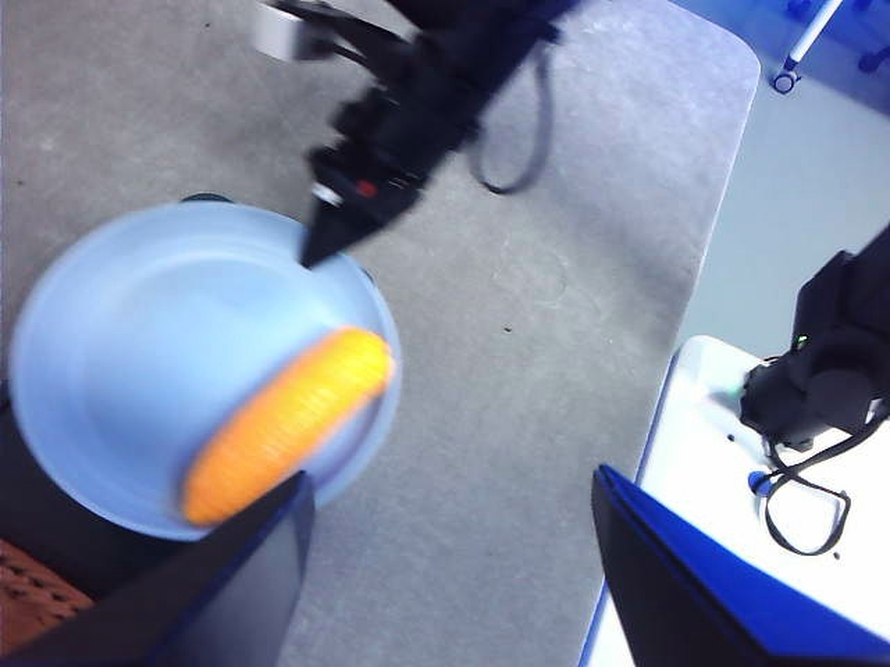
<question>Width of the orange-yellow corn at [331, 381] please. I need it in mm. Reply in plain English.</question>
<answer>Edge to edge, the orange-yellow corn at [331, 381] spans 48 millimeters.</answer>
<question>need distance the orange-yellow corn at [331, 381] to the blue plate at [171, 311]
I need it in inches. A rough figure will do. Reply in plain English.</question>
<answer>The real-world distance between the orange-yellow corn at [331, 381] and the blue plate at [171, 311] is approximately 4 inches.</answer>
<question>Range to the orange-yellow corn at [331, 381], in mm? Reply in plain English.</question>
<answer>From the lens, the orange-yellow corn at [331, 381] is about 375 millimeters away.</answer>
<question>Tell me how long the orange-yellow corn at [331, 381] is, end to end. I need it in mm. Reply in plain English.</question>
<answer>The longest measurement of the orange-yellow corn at [331, 381] is around 147 millimeters.</answer>
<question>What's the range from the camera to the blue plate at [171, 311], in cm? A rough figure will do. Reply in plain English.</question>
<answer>Looking through the camera, the blue plate at [171, 311] is about 39 centimeters away.</answer>
